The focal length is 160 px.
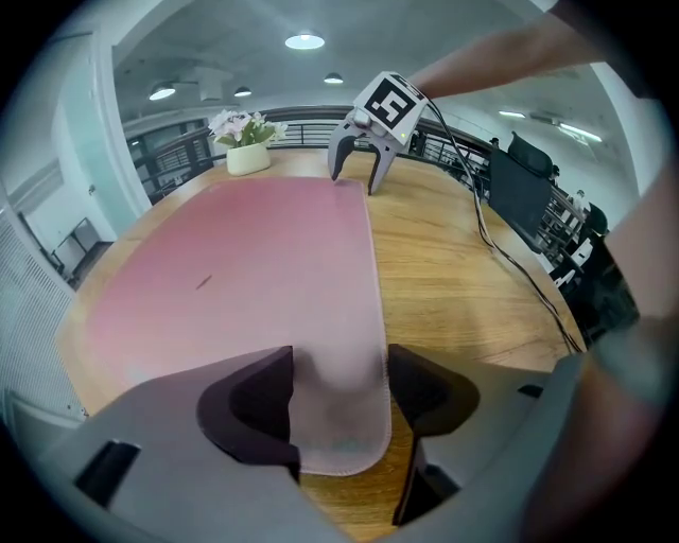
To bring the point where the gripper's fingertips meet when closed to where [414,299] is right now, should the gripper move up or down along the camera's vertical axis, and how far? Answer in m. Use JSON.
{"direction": "up", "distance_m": 0.024}

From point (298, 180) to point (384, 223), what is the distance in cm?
22.4

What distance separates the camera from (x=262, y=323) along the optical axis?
0.10 meters

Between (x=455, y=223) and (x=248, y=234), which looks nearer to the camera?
(x=248, y=234)

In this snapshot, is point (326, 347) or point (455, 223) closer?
point (326, 347)

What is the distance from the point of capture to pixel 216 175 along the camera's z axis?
1.302 feet

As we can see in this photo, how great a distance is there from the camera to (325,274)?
0.13 m

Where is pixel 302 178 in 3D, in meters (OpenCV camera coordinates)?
(-0.083, -0.209, 0.338)

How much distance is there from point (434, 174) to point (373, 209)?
506 mm

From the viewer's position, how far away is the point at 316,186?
23.5 centimetres

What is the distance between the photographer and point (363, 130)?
0.696ft

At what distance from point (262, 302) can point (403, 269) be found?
14.4 centimetres

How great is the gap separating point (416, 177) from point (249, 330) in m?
0.57

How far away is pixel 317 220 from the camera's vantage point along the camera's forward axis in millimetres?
167

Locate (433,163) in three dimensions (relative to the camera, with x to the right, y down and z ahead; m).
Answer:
(0.575, -0.639, 0.790)

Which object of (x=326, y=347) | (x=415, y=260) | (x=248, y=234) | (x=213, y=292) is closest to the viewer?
(x=326, y=347)

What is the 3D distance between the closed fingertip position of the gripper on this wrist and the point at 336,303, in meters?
0.03

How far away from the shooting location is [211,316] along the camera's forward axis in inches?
4.56

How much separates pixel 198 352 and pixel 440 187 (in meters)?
0.62

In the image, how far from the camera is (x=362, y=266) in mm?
137

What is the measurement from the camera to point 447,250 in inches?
7.84

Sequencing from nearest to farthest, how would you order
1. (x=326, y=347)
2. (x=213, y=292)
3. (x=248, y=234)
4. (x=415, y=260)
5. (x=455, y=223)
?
(x=326, y=347)
(x=213, y=292)
(x=248, y=234)
(x=415, y=260)
(x=455, y=223)

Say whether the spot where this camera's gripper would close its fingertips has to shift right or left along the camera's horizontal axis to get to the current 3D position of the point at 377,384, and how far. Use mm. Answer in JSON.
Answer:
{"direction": "right", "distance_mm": 22}

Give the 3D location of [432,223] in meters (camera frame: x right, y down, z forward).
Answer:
(0.162, -0.079, 0.249)

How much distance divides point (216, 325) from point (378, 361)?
12.5 centimetres

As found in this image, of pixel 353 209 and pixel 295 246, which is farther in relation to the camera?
pixel 353 209

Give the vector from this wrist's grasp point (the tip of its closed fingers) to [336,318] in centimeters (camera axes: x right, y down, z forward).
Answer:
(-0.9, -1.8, 0.0)
